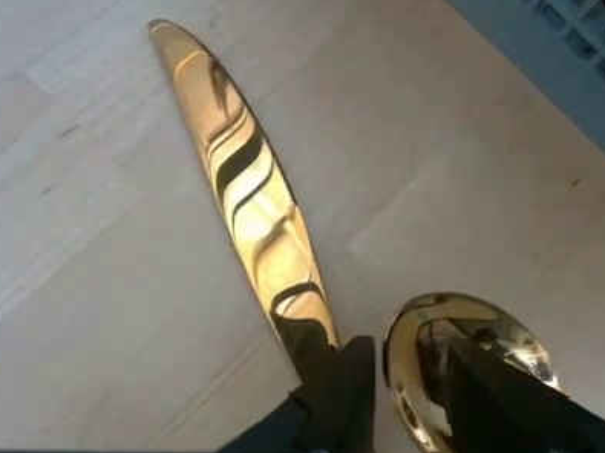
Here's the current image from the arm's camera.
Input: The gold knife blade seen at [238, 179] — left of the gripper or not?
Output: Yes
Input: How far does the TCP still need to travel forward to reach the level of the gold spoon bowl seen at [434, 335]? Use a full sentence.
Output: Along where the gripper points, the separation between its tips and the gold spoon bowl seen at [434, 335] is 1.7cm.
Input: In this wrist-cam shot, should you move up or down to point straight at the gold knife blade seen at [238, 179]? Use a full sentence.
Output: To point straight at the gold knife blade seen at [238, 179], the robot's hand shifts in its camera picture up.
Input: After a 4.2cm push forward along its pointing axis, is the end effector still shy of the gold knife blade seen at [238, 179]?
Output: No
